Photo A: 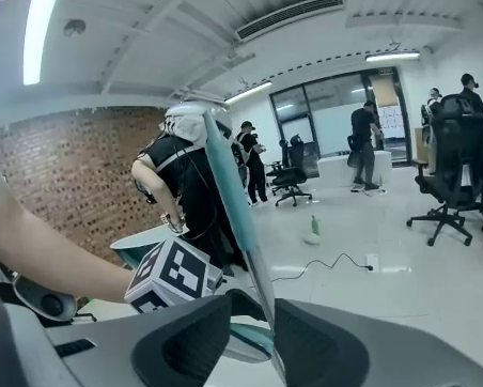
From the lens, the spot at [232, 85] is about 12.1 feet away.
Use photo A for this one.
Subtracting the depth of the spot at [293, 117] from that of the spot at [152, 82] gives -5.8 feet.
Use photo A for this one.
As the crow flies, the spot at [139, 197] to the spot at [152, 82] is 6.6 feet.
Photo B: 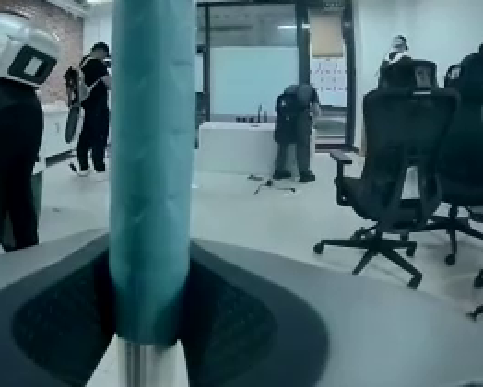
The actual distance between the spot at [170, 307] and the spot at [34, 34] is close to 3.6 feet.
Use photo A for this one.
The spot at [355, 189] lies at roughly 8.3 feet from the camera.
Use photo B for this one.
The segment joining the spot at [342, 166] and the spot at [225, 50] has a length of 11.7 feet.
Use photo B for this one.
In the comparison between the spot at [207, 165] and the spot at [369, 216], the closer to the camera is the spot at [369, 216].
